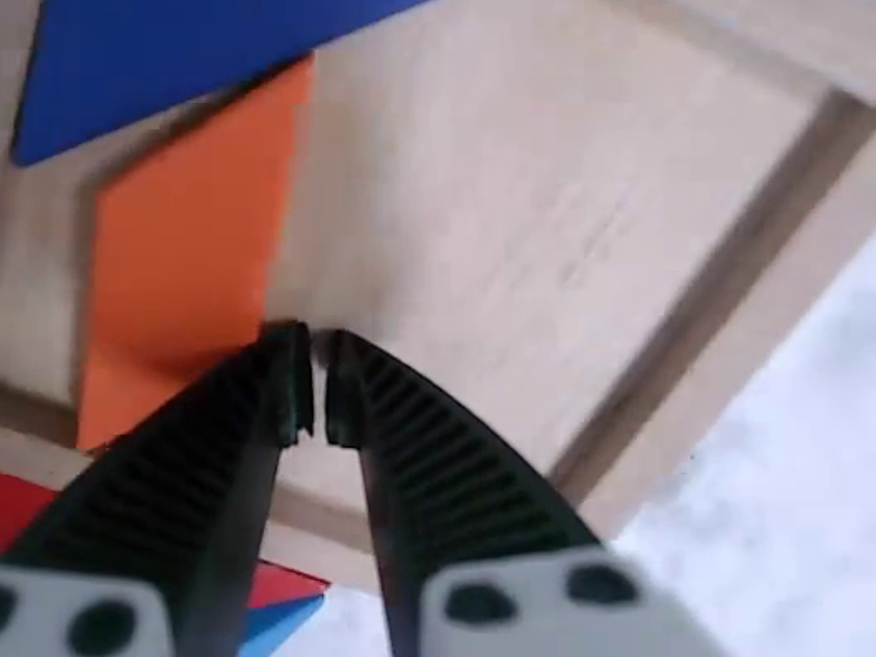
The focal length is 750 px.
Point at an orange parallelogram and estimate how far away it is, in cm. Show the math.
Position in the image: (188, 254)
Edges: (91, 233), (267, 268)
Size in pixels = √((267 - 91)² + (268 - 233)²) = 179 px
Real size ≈ 2.7 cm
Distance from the camera = focal length × real size / size in pixels = 750 × 2.7 / 179 = 11.3 cm
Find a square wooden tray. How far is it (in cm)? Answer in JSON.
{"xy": [744, 314], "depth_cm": 11.7}
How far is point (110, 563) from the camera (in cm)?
8.1
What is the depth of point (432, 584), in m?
0.08
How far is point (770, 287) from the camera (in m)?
0.12
